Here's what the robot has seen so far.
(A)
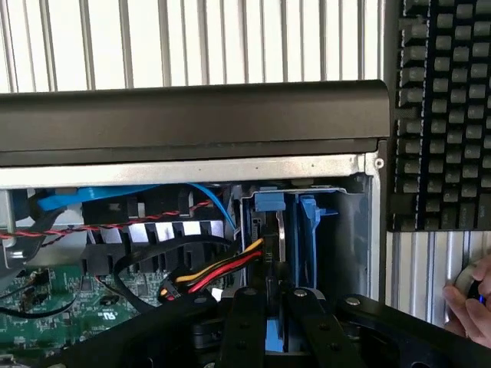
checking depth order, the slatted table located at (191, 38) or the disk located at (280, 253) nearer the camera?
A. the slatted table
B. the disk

B

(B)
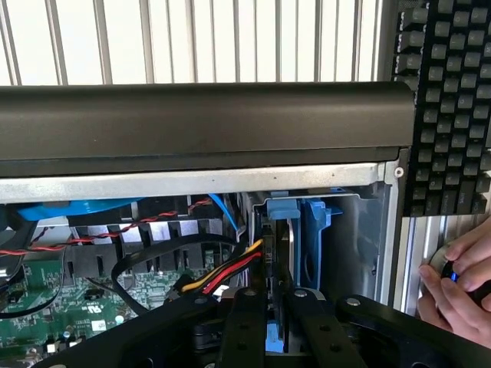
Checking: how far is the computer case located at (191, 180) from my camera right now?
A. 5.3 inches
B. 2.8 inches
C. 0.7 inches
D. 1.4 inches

A

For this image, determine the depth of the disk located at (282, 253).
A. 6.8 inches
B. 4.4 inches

A

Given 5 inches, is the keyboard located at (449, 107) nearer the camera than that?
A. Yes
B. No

B

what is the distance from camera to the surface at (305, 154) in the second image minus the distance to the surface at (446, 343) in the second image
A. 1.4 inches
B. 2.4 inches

B

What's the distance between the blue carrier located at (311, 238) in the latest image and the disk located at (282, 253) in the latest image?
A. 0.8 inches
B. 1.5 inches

B

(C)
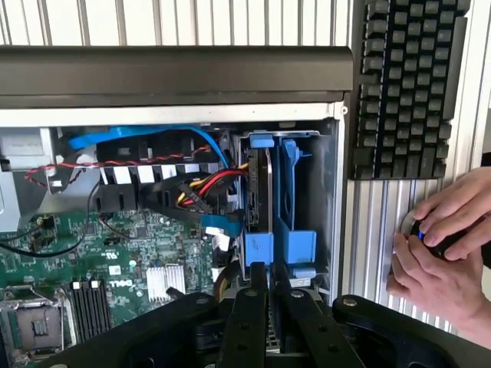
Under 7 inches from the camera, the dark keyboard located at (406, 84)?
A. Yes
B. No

B

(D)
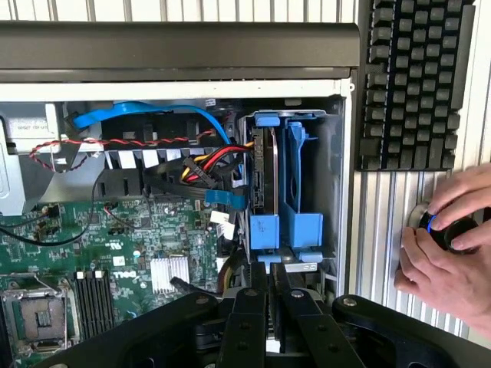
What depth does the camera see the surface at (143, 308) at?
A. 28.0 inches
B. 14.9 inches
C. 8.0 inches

B

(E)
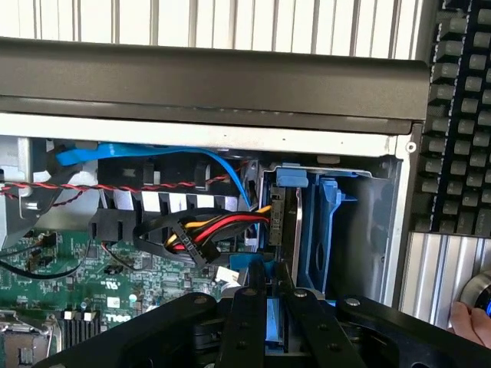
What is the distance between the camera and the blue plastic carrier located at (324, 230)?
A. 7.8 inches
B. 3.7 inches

A

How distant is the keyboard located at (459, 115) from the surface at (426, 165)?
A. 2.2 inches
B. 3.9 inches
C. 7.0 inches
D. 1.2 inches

A

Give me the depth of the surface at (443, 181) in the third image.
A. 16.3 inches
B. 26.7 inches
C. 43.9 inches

A

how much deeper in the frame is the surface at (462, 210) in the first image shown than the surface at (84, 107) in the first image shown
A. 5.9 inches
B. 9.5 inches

A

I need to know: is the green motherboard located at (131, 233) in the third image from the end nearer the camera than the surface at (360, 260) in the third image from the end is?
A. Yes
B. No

A

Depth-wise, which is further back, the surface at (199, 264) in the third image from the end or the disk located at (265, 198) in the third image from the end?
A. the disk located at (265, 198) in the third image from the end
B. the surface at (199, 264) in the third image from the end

B

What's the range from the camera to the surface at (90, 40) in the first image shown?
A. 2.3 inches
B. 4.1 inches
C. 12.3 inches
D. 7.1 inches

C

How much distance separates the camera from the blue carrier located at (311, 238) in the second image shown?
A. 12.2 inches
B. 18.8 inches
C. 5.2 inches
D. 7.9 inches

D

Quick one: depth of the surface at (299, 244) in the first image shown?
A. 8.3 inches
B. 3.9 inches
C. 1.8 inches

A

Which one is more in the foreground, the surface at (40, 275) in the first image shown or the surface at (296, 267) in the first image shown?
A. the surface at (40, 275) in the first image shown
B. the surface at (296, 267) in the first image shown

B

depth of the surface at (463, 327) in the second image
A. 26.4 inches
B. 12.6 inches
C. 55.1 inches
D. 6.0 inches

B

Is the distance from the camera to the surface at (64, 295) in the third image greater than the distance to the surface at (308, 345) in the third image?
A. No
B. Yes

B

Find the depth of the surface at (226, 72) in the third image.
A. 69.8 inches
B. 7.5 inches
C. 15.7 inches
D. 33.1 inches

B

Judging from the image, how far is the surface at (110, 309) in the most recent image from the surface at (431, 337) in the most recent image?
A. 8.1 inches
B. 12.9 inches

B

